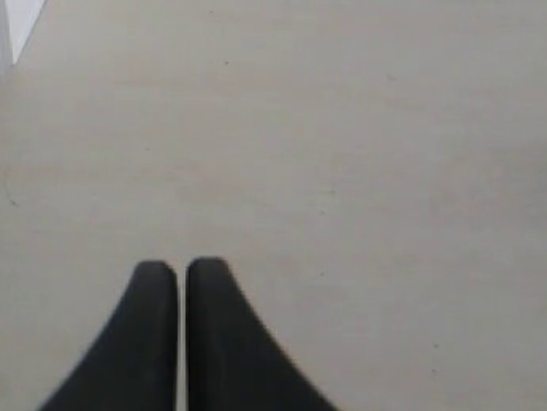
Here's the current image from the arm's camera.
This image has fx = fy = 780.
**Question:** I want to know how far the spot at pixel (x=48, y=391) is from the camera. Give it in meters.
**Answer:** ~0.30 meters

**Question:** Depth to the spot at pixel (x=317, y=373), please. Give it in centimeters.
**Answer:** ~32 centimeters

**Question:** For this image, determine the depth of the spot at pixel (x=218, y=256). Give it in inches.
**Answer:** ~14 inches

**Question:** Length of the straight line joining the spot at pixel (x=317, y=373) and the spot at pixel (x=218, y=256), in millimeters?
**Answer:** ~72 millimeters

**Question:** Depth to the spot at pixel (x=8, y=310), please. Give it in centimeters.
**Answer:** ~33 centimeters

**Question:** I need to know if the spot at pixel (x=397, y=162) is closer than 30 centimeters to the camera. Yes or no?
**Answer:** no

